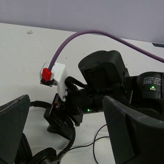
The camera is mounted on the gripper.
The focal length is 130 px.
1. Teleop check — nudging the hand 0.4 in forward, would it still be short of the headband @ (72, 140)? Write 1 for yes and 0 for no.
1
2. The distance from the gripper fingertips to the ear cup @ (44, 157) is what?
19.8 cm in a straight line.
